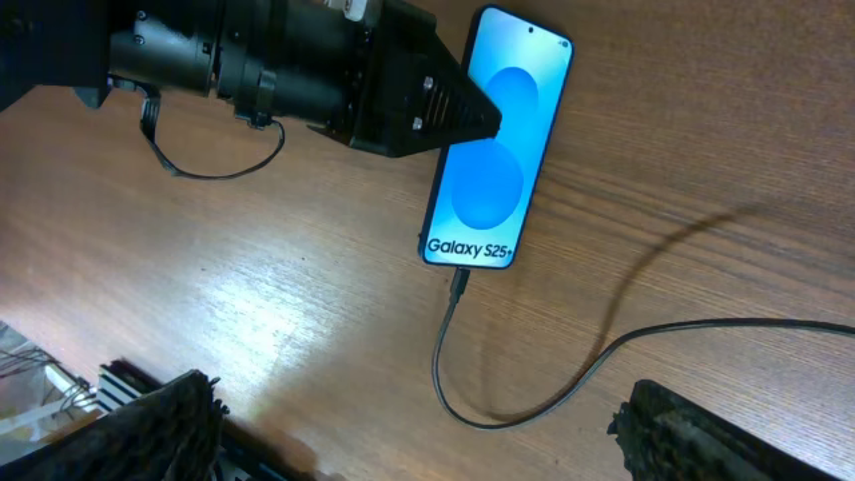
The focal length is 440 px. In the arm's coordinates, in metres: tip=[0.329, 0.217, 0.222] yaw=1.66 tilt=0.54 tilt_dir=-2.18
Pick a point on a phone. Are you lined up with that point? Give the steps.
Phone: pixel (517, 58)
Going straight down, the gripper lands at: (561, 262)
Gap right in the picture ≈ -0.024 m
Gap up in the picture ≈ 0.129 m
Picture right, in the arm's axes = (cos(yaw), sin(yaw)) = (cos(1.66), sin(1.66)) = (-0.089, 0.996)
Picture up, in the arm's axes = (-sin(yaw), cos(yaw)) = (-0.996, -0.089)
Move = gap right × picture right + gap up × picture up = -0.024 × (-0.089, 0.996) + 0.129 × (-0.996, -0.089) = (-0.126, -0.035) m
New position = tip + move = (0.329, 0.217) + (-0.126, -0.035) = (0.203, 0.182) m
Distance to move = √((-0.126)² + (-0.035)²) = 0.131 m
Lined up (within 0.02 m)? 0.131 ≥ 0.02, so no
